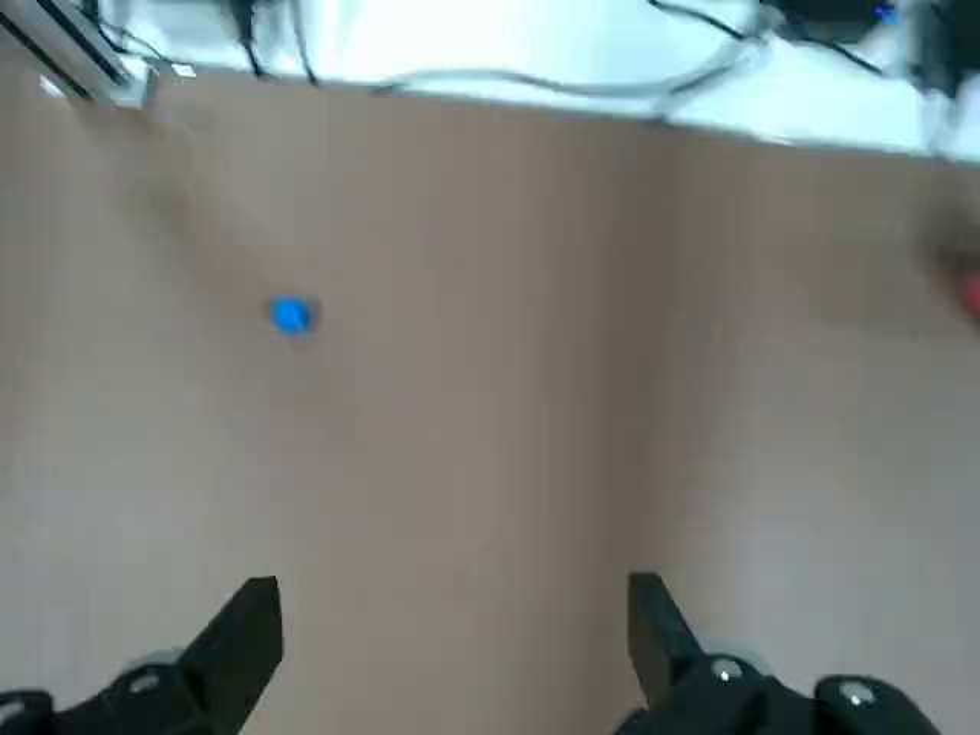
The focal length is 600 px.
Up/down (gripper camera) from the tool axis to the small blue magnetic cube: up
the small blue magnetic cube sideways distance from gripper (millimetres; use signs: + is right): -151
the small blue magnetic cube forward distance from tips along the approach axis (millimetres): 321
